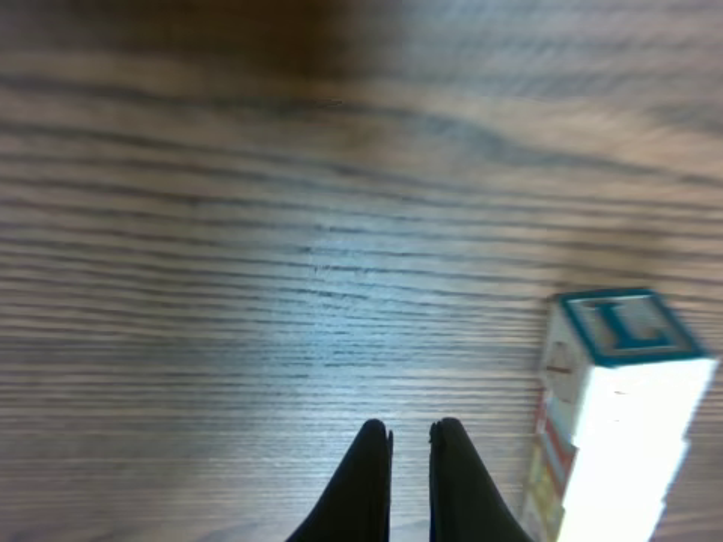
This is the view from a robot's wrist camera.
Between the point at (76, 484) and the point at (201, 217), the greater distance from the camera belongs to the point at (76, 484).
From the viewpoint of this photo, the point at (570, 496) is 138 mm away.
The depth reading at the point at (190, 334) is 139 mm.
